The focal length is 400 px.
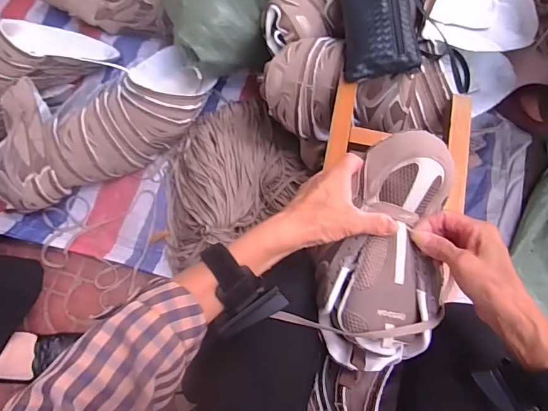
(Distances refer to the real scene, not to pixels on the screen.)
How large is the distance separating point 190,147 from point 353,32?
44.1cm

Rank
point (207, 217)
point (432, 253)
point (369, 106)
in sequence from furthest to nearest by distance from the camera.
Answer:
point (207, 217)
point (369, 106)
point (432, 253)

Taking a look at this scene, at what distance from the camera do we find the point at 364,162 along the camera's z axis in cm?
41.7

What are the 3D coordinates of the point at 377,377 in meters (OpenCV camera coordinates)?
(0.118, 0.195, 0.447)

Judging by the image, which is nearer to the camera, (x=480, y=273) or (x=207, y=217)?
(x=480, y=273)

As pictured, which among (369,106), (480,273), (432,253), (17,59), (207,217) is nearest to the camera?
(480,273)

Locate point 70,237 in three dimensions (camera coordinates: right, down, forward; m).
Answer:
(-0.446, 0.070, 0.917)

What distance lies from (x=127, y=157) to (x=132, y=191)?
0.334 feet

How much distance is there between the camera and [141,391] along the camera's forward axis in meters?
0.281

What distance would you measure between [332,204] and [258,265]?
9.0 centimetres

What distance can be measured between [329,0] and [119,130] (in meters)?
0.504

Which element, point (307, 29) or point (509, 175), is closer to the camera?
point (307, 29)

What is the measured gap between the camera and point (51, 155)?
83.3 cm

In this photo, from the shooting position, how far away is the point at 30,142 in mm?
821

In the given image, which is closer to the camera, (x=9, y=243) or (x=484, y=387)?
(x=484, y=387)

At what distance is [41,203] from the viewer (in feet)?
2.838

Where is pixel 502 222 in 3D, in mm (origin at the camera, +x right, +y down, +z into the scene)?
(535, 39, 894)

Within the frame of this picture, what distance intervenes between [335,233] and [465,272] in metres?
0.121

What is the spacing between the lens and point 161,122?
0.882 metres

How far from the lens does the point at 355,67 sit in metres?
0.646

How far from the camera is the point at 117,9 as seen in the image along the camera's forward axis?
3.419 feet

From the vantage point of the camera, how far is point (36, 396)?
274 mm

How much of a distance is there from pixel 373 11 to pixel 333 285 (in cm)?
48.9
